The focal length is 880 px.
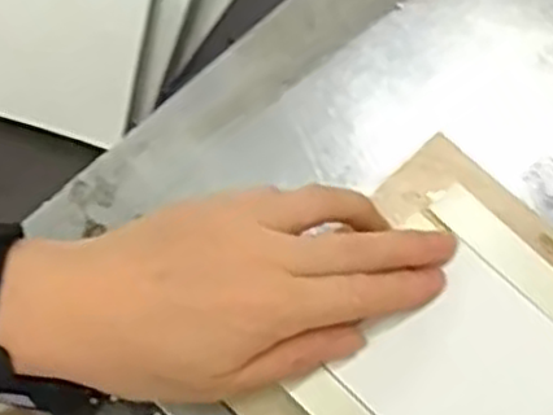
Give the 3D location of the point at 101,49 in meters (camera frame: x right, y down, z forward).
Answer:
(-0.085, -0.076, 0.428)

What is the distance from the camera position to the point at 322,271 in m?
0.349

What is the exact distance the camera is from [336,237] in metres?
0.358

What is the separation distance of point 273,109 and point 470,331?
0.143 metres

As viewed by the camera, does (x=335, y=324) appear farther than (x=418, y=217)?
No

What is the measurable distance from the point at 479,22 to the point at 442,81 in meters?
0.040

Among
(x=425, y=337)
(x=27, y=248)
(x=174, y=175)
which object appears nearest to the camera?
(x=27, y=248)

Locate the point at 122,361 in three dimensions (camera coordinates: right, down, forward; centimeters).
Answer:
(-5.7, 5.7, 32.7)

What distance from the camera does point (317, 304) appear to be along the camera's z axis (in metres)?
0.344

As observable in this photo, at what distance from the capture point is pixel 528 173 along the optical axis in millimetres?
433

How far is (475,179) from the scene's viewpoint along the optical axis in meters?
0.405

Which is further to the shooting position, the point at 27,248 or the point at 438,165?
the point at 438,165

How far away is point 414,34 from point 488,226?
116 millimetres

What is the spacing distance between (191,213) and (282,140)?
9.2 cm

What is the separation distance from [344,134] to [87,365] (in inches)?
6.92

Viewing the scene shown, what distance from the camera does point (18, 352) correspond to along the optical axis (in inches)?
12.55

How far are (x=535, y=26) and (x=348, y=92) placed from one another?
0.350ft

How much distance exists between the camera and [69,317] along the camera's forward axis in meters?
0.322

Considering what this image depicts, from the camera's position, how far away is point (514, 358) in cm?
37.5

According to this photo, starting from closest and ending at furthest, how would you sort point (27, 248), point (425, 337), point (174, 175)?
point (27, 248), point (425, 337), point (174, 175)

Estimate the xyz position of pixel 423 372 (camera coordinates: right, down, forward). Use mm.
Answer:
(62, 70, 371)

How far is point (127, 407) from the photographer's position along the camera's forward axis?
16.29 inches

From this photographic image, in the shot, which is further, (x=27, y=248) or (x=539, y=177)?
(x=539, y=177)
